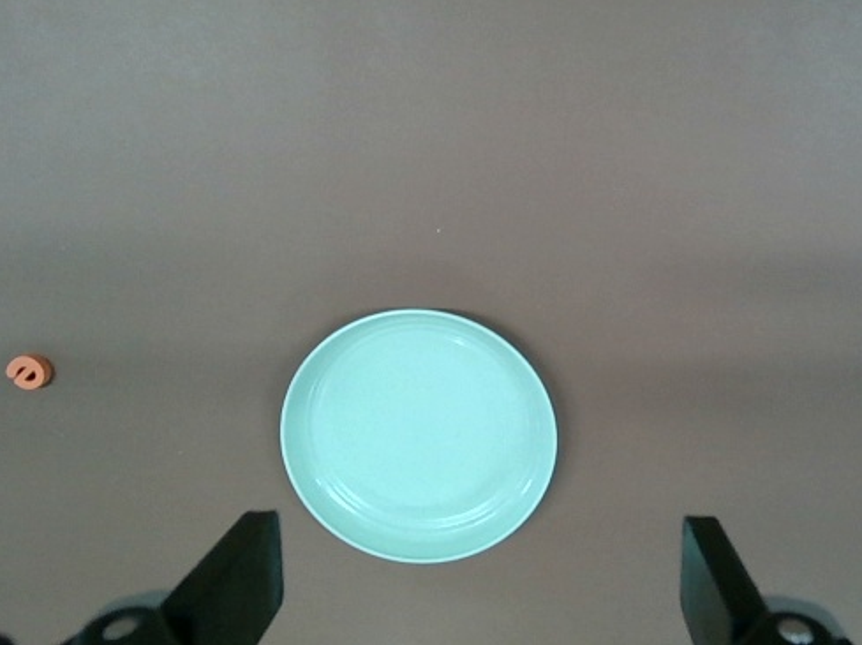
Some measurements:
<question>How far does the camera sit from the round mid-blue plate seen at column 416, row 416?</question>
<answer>19.9 inches.</answer>
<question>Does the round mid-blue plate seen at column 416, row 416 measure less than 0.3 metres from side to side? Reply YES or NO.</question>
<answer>YES.</answer>
